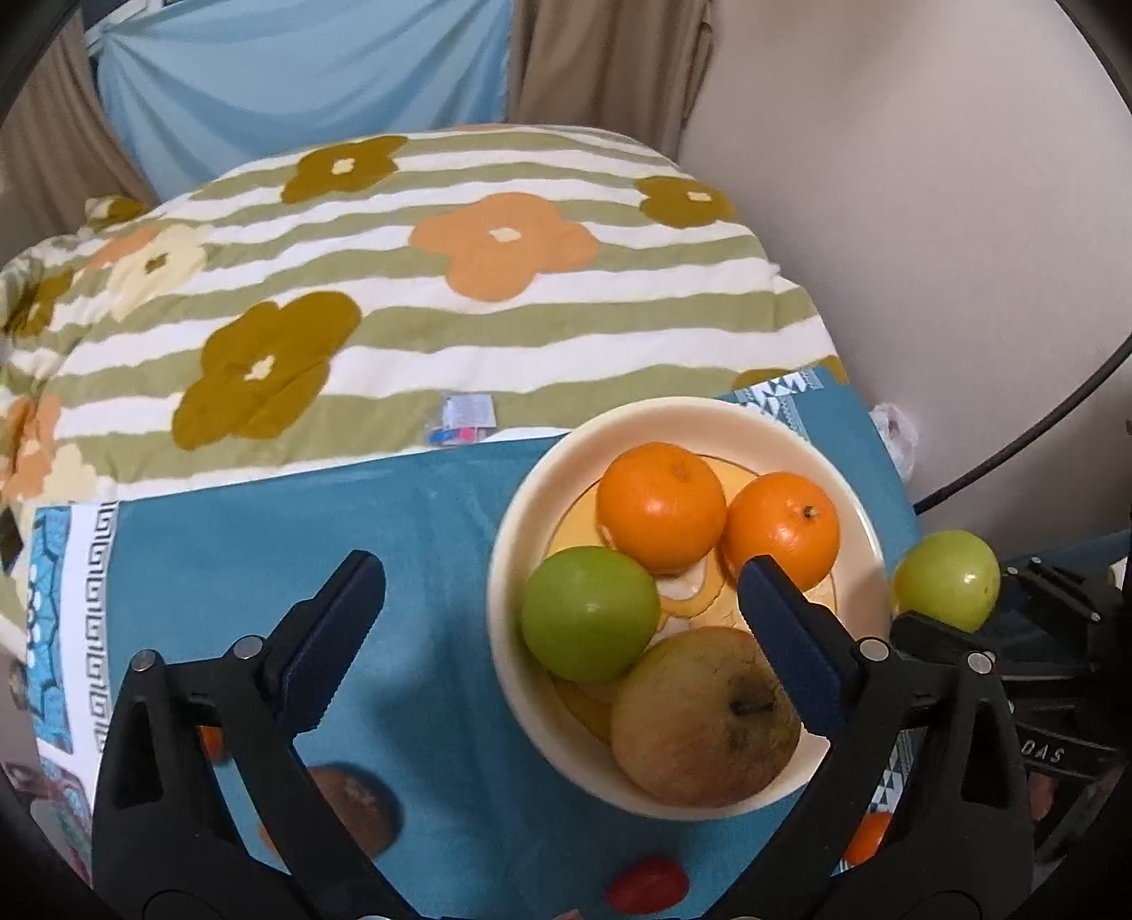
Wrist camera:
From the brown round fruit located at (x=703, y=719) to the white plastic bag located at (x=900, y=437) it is 75.8 cm.
